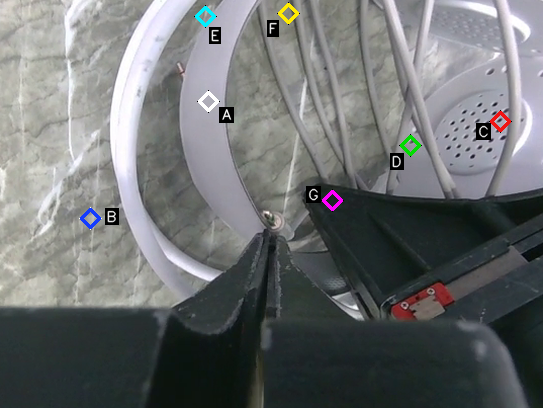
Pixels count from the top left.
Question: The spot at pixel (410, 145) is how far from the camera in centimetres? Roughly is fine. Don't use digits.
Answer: twenty-four centimetres

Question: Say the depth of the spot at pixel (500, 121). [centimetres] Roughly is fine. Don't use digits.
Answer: twenty centimetres

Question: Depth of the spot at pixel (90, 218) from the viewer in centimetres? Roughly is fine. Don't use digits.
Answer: sixteen centimetres

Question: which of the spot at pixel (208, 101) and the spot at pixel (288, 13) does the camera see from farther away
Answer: the spot at pixel (288, 13)

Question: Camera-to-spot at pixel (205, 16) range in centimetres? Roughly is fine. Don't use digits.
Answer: sixteen centimetres

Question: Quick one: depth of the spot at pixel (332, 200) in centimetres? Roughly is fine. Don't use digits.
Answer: nineteen centimetres

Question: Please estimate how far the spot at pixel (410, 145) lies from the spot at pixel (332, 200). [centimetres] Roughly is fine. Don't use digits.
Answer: eight centimetres

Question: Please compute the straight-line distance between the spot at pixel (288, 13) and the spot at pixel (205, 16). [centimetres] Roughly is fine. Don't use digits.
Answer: four centimetres

